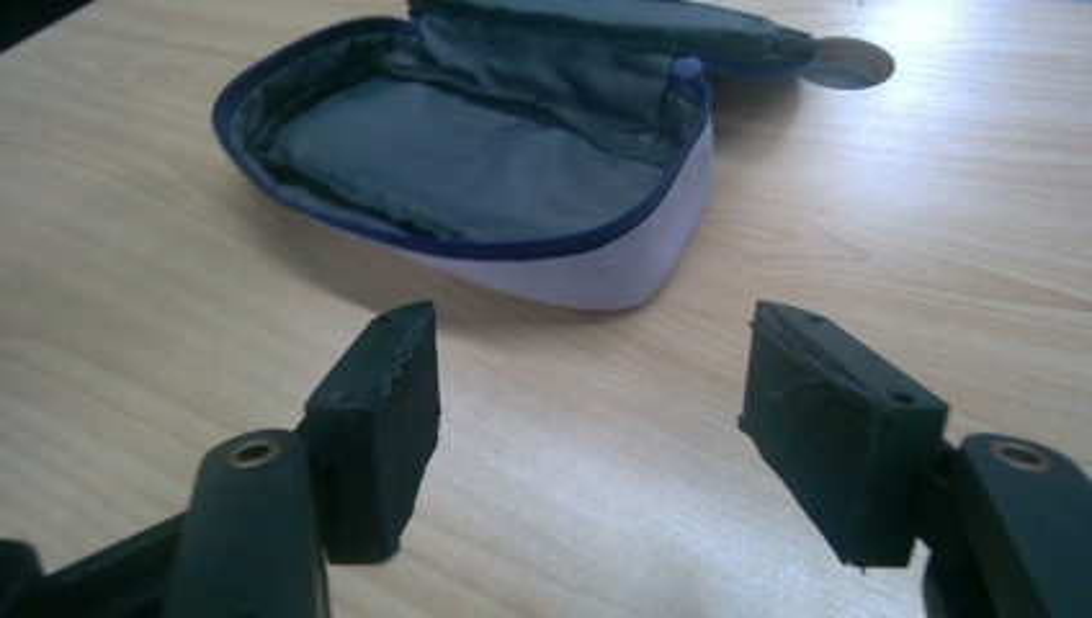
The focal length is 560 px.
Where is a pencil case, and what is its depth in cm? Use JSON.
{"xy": [482, 130], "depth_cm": 27.4}
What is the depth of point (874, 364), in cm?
7.7
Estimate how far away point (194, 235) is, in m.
0.26
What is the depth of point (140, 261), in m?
0.26
